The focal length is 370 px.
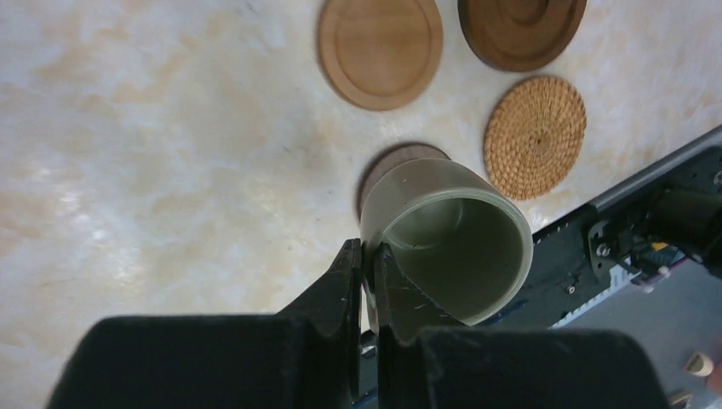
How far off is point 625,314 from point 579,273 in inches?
5.36

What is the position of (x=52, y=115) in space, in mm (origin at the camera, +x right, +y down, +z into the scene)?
(-176, -50, 203)

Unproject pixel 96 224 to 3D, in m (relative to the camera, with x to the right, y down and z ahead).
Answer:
(-0.170, 0.012, 0.229)

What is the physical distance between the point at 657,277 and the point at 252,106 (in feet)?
1.666

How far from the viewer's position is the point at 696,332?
542 mm

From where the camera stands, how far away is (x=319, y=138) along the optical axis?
10.21 inches

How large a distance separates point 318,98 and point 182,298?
6.76 inches

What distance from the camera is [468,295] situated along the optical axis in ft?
0.533

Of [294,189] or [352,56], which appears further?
[294,189]

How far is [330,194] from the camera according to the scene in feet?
0.904

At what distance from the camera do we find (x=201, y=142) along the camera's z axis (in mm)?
234

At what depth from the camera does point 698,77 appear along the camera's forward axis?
0.370m

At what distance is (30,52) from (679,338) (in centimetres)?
76.7

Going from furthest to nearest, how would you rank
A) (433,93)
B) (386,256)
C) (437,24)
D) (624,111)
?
(624,111), (433,93), (437,24), (386,256)

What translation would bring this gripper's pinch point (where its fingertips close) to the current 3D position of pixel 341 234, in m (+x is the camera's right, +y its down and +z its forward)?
(-0.020, 0.004, 0.140)

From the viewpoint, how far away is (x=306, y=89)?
0.245 meters

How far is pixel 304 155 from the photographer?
259 mm

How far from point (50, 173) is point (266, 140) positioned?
0.408 feet

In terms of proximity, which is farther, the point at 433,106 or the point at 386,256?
the point at 433,106

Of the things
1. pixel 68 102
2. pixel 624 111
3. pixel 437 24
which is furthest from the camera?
pixel 624 111

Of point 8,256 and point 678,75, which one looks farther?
point 678,75

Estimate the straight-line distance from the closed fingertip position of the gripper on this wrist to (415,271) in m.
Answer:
0.043

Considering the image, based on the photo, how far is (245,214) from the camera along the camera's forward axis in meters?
0.259

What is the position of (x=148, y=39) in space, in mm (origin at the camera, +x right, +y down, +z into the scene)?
(-124, -94, 207)

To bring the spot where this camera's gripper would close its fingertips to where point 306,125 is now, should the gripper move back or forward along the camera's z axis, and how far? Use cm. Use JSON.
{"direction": "forward", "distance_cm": 10.4}

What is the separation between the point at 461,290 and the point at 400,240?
4.1 centimetres

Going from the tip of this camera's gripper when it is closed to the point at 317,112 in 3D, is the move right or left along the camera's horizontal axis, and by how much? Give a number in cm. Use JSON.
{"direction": "left", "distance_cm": 3.4}
